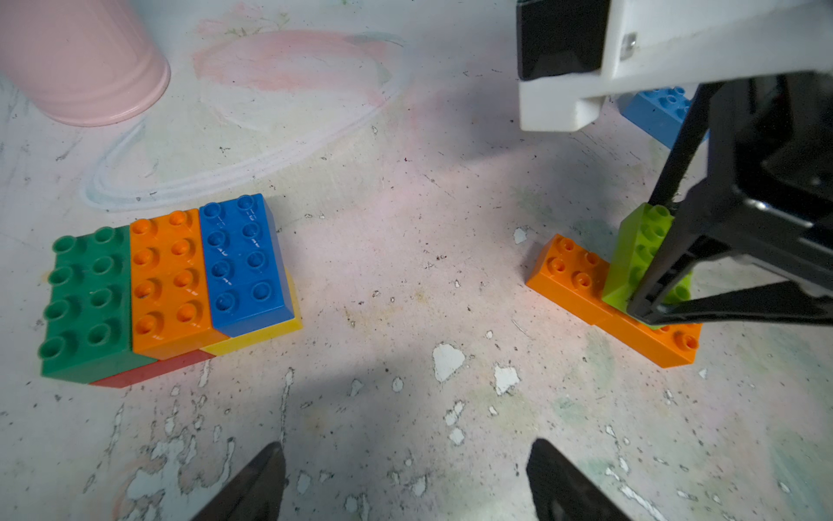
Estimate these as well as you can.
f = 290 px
Would the pink cup have a smaller row number than the blue brick at <244, 263> in an image array where row 0 is the top?

Yes

Which direction, right or left, should a viewer glance to move from the pink cup over to the blue brick at <244, 263> in this picture?

Right

If a strip of tape covers one side edge of the picture far enough to hide the pink cup but not the blue brick at <244, 263>, which edge is it on: left or right?

Left

Would it be correct to say the pink cup sits farther from the lens than the green brick at <85, 351>?

Yes

Would shoving the green brick at <85, 351> leftward bring it closer to the middle of the picture?

No

